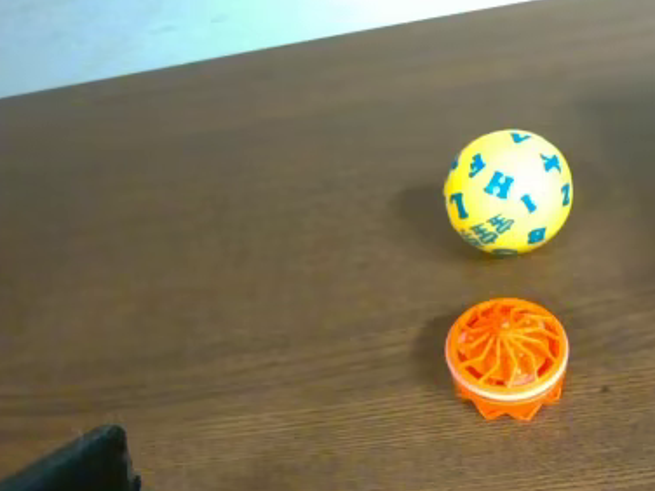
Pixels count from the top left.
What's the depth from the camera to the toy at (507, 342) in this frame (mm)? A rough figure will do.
242 mm
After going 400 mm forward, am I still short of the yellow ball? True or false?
false
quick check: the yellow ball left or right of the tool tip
right
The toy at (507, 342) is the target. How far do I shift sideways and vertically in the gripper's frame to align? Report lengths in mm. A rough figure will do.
43 mm right, then 68 mm down
